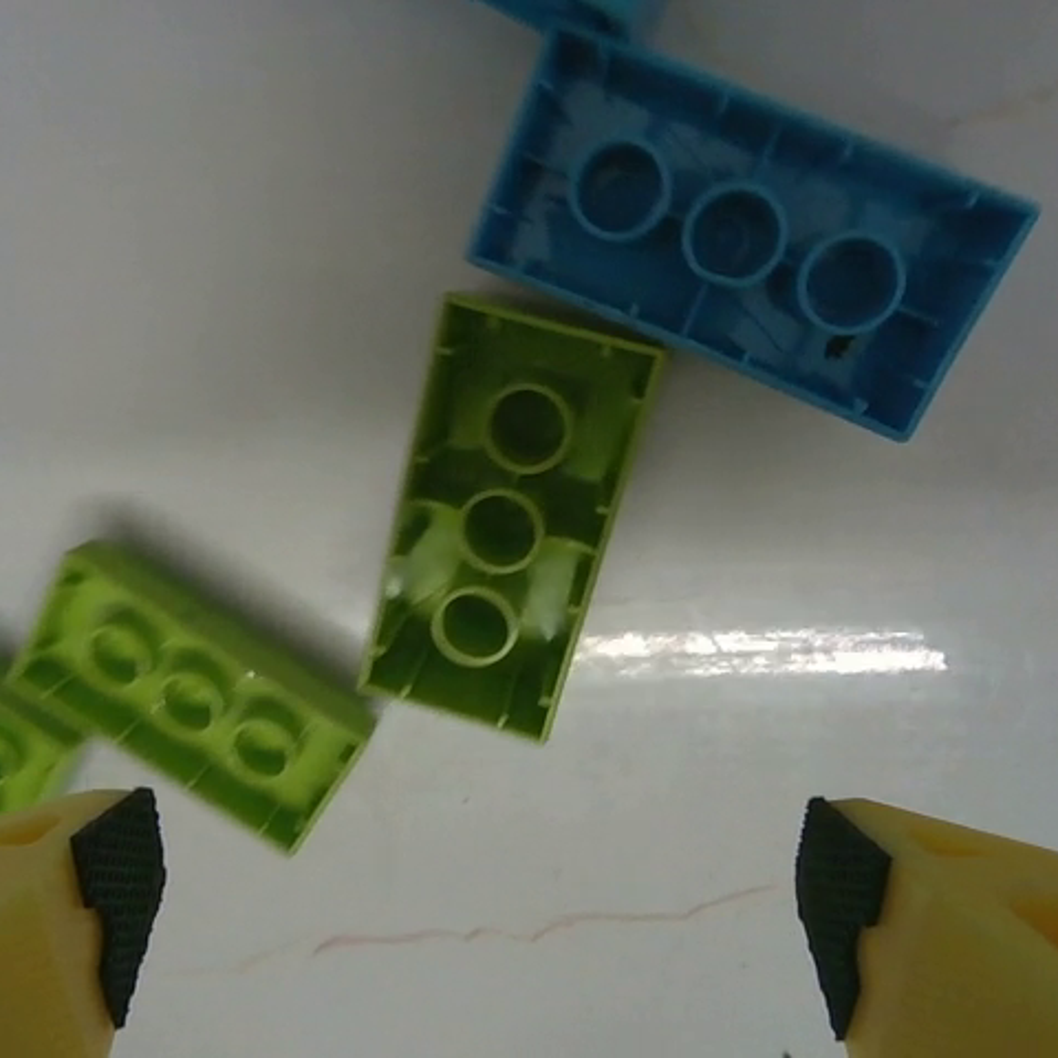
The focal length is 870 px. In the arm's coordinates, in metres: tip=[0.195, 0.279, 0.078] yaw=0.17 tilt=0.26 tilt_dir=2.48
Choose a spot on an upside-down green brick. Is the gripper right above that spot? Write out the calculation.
Upside-down green brick: at (514, 519)
Spot straight below the gripper: (532, 662)
Offset right in the image ≈ -0.003 m
Offset up in the image ≈ 0.024 m
Image right, in the arm's axes = (cos(yaw), sin(yaw)) = (cos(0.17), sin(0.17)) = (0.986, 0.169)
Image up, in the arm's axes = (-sin(yaw), cos(yaw)) = (-0.169, 0.986)
Move = offset right × image right + offset up × image up = -0.003 × (0.986, 0.169) + 0.024 × (-0.169, 0.986) = (-0.007, 0.023) m
Goal = tip + move = (0.195, 0.279) + (-0.007, 0.023) = (0.188, 0.302) m
Length of the move = √((-0.007)² + 0.023²) = 0.024 m
Lined up (within 0.02 m)? 0.024 ≥ 0.02, so no
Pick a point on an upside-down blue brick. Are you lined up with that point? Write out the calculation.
Upside-down blue brick: at (754, 232)
Spot straight below the gripper: (532, 662)
Offset right in the image ≈ 0.028 m
Offset up in the image ≈ 0.065 m
Image right, in the arm's axes = (cos(yaw), sin(yaw)) = (cos(0.17), sin(0.17)) = (0.986, 0.169)
Image up, in the arm's axes = (-sin(yaw), cos(yaw)) = (-0.169, 0.986)
Move = offset right × image right + offset up × image up = 0.028 × (0.986, 0.169) + 0.065 × (-0.169, 0.986) = (0.017, 0.069) m
Goal = tip + move = (0.195, 0.279) + (0.017, 0.069) = (0.212, 0.348) m
Length of the move = √(0.017² + 0.069²) = 0.071 m
Lined up (within 0.02 m)? 0.071 ≥ 0.02, so no
